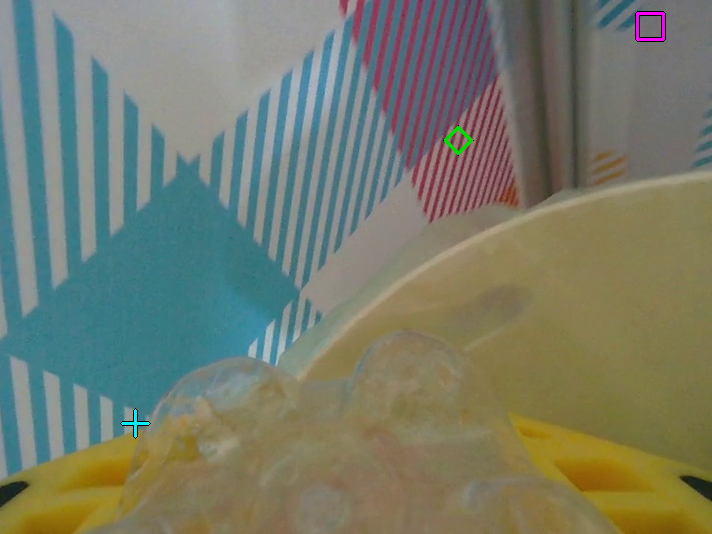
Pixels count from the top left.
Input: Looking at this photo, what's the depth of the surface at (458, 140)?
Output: 0.256 metres
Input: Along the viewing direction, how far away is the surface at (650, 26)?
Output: 0.222 metres
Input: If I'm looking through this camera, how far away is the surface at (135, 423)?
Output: 0.182 metres
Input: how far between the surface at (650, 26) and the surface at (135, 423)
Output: 0.312 metres
